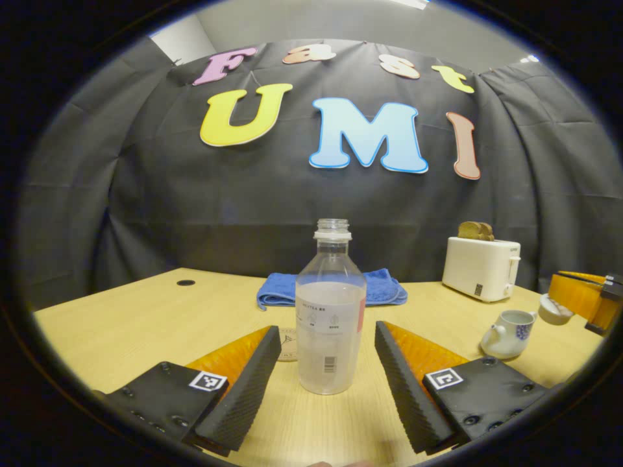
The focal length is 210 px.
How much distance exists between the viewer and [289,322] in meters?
0.362

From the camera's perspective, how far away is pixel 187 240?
0.640m

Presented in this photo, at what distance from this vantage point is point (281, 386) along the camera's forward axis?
178mm

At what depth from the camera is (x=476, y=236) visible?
1.395ft

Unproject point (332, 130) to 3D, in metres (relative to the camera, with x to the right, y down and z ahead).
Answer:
(0.062, -0.370, 0.575)

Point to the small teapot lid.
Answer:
(553, 310)

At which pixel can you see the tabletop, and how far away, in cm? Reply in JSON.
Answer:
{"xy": [165, 318], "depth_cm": 30.6}

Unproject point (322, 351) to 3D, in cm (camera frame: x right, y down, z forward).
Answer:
(0.8, 11.6, 15.2)

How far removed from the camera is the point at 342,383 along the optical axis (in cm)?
16.0

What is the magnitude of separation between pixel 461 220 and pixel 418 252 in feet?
0.668

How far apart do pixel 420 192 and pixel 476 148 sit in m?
0.373

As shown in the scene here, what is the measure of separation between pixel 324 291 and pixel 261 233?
491mm

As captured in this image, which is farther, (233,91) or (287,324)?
(233,91)

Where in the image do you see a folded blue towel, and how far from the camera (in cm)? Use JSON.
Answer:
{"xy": [383, 289], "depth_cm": 46.5}

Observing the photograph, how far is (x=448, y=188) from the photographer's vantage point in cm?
55.8

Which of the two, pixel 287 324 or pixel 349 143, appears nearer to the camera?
pixel 287 324

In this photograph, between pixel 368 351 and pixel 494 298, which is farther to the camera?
pixel 494 298

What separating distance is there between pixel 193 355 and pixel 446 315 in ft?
1.557

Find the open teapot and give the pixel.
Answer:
[507,333]

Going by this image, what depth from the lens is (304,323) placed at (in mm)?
157

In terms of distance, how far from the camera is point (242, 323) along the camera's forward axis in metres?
0.336
